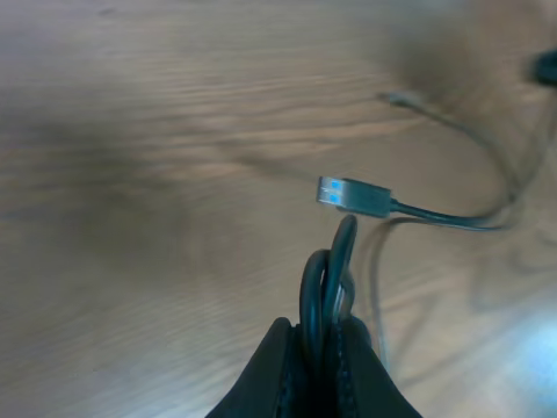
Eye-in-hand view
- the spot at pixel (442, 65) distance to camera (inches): 20.3
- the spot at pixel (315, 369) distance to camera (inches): 3.2
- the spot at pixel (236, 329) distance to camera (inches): 11.5
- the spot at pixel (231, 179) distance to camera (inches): 13.3
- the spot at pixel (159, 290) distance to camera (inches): 11.2
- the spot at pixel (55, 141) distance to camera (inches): 11.7
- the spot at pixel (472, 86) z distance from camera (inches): 20.6
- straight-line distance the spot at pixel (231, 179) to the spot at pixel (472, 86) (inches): 15.9
